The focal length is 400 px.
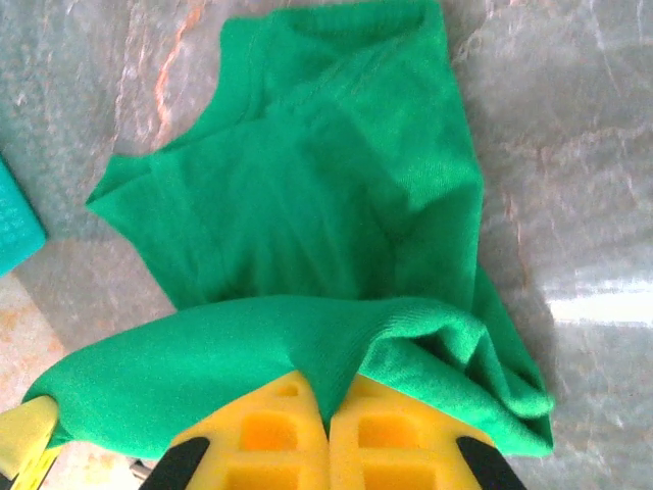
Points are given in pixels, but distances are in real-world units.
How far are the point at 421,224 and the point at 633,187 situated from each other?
0.070 metres

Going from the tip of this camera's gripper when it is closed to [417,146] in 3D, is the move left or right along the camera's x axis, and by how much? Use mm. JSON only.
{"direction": "right", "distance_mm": 31}

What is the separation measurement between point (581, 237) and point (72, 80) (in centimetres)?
30.8

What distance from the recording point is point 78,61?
25.2 cm

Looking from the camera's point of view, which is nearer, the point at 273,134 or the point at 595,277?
the point at 595,277

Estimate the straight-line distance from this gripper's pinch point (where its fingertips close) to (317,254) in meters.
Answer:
0.109

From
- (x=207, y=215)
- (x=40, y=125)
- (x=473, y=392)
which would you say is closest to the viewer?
(x=473, y=392)

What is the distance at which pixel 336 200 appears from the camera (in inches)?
6.98

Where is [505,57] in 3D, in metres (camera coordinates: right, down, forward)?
(0.058, -0.061, 0.132)

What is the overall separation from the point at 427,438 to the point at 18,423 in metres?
0.244

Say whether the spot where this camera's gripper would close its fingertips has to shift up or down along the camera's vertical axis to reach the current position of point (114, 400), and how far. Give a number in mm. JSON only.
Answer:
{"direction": "down", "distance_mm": 39}

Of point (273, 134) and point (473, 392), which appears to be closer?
point (473, 392)

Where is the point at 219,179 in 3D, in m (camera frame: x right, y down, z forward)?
(-0.062, -0.035, 0.223)

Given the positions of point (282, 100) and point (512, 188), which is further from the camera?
point (282, 100)

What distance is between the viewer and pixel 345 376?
0.259 ft

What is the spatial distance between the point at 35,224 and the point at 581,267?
1.492 ft

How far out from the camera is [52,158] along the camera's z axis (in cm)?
32.6

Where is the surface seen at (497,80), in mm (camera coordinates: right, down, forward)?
(57, -56, 136)

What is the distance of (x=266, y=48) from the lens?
0.538 feet

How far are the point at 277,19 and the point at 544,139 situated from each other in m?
0.110

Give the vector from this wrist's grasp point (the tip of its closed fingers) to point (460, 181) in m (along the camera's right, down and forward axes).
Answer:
(0.047, -0.057, 0.051)

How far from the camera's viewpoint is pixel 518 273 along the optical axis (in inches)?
6.42

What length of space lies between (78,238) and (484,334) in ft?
1.215

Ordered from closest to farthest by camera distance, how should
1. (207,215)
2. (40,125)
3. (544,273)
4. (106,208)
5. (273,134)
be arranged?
(544,273) → (273,134) → (207,215) → (106,208) → (40,125)

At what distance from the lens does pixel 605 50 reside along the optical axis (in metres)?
0.118

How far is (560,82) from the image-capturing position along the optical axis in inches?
5.01

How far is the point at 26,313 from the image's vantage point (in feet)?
1.909
